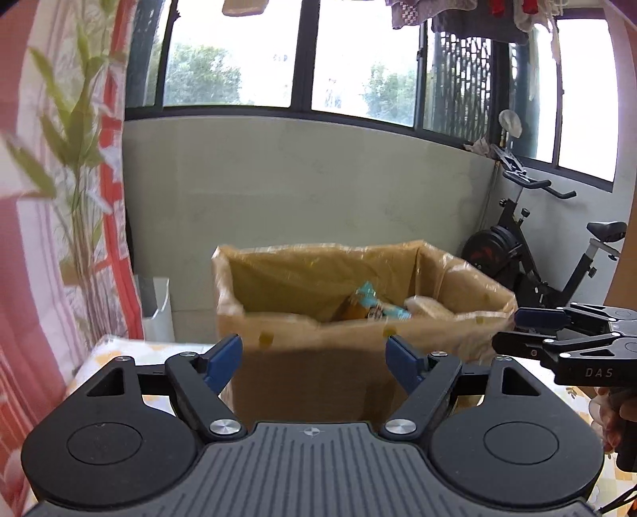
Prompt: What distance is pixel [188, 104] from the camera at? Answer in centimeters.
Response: Looks like 122 centimeters.

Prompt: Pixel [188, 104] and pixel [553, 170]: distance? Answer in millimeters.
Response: Roughly 2128 millimeters.

